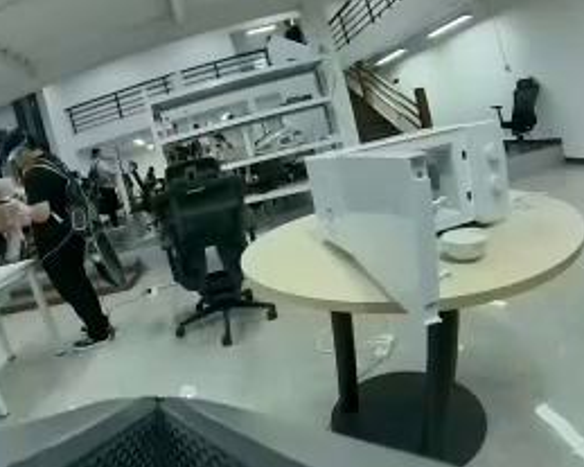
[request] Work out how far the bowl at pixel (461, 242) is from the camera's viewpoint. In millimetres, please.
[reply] 749 millimetres
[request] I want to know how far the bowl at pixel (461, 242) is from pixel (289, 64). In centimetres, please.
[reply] 324.1 centimetres
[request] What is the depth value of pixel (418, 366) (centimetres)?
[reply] 156.8 centimetres
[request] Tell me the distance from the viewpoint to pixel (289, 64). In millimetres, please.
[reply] 3449 millimetres
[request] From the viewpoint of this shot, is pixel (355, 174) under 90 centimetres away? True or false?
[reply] true
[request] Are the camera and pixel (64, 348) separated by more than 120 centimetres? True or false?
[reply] true
